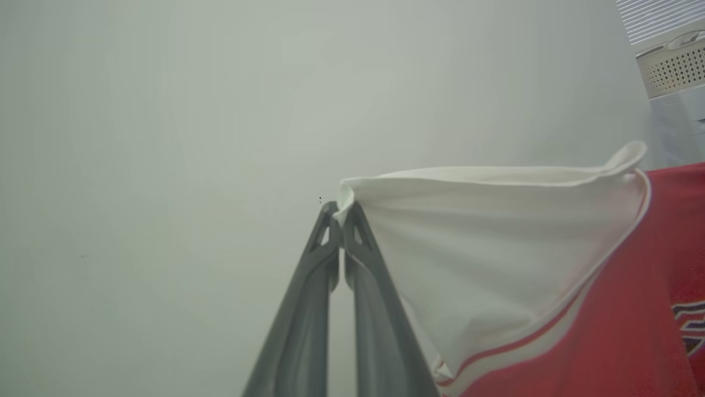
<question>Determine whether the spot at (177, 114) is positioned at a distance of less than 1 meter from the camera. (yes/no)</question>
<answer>Yes.</answer>
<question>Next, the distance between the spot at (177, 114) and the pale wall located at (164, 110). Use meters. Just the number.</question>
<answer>0.023</answer>
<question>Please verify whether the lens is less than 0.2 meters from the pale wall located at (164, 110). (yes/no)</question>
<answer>No.</answer>
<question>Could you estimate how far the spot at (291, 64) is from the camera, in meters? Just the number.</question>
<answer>0.470</answer>
